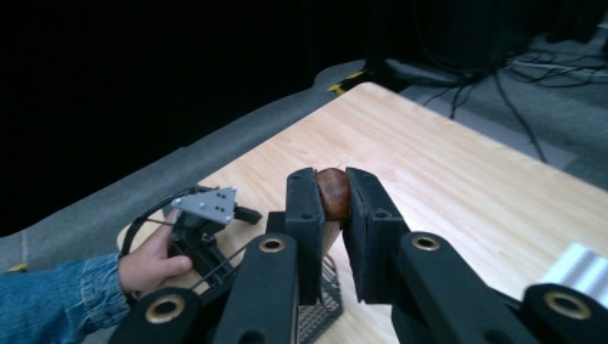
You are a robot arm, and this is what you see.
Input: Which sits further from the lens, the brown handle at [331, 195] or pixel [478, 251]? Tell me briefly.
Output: I think pixel [478, 251].
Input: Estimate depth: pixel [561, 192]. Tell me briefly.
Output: About 0.440m.
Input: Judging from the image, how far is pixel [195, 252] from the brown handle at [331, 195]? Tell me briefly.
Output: Estimated: 0.330m.
